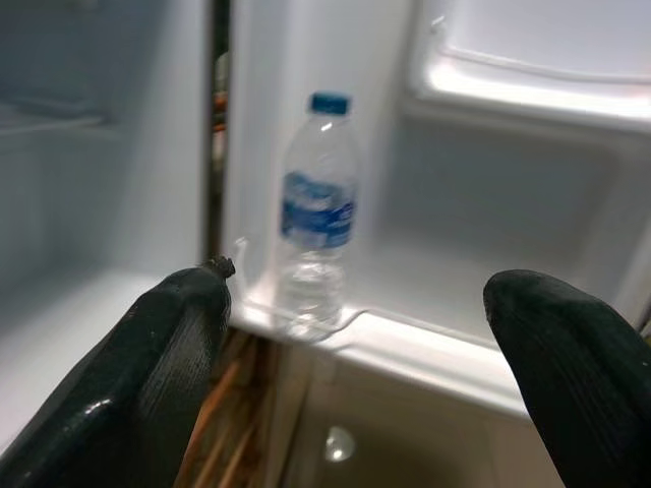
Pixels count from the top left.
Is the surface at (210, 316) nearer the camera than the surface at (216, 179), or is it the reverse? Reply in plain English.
Weighing the surface at (210, 316) against the surface at (216, 179) for camera distance, the nearer is the surface at (210, 316).
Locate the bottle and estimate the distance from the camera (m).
(316, 255), 0.370 m
